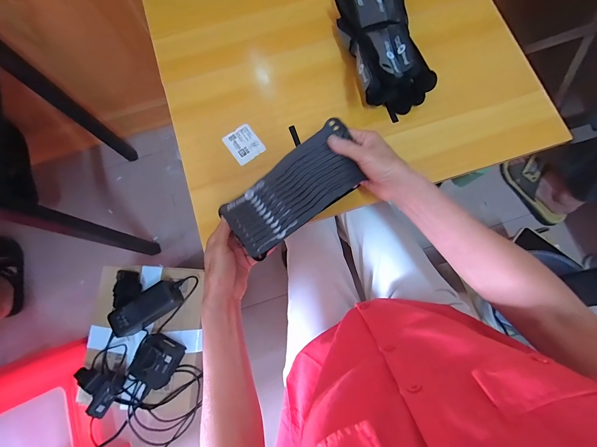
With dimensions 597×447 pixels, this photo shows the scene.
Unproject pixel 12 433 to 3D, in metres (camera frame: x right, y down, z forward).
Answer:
(-0.810, 0.595, 0.818)

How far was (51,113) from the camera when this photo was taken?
2.873 feet

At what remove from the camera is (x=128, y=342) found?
60.0cm

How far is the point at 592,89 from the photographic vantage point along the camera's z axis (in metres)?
0.942

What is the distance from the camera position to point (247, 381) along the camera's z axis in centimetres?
34.4

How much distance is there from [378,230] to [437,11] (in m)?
0.444

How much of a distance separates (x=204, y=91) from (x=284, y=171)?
0.842ft

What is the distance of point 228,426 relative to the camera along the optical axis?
0.999 feet

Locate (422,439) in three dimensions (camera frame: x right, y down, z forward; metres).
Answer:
(0.088, 0.154, 0.206)

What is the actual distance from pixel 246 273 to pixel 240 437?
0.603 feet

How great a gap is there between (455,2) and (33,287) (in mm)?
1382

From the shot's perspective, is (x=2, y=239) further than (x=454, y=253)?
Yes

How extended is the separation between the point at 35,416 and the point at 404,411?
1.151 m

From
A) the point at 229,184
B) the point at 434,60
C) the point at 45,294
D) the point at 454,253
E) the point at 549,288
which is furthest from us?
the point at 45,294

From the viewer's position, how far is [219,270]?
356 mm

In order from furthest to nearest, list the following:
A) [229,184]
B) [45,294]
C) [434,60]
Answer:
[45,294] → [434,60] → [229,184]

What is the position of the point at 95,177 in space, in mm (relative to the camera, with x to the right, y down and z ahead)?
(-740, -169, 1051)

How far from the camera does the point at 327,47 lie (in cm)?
50.7

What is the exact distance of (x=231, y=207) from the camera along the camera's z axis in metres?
0.363

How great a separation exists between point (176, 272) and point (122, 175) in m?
0.574

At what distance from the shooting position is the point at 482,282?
13.17 inches

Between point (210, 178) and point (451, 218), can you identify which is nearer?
point (451, 218)
